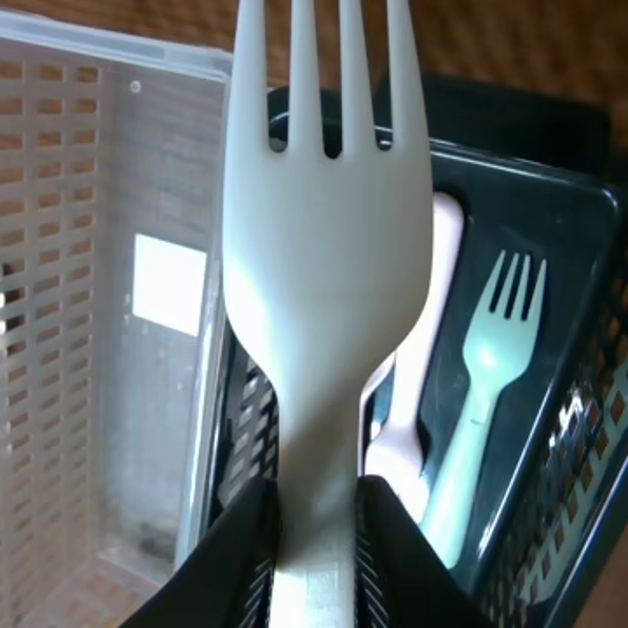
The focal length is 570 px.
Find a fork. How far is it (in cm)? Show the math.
Pixel: (327, 225)
Endpoints: (229, 314), (417, 314)
Size in pixels = 417 - 229 = 188 px
Real size ≈ 3.1 cm
Distance from the camera = focal length · real size / size in pixels = 570 · 3.1 / 188 = 9.4 cm
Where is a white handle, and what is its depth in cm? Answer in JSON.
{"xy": [447, 517], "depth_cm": 25.4}
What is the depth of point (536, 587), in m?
0.19
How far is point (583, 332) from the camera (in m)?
0.22
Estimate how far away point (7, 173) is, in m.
0.22
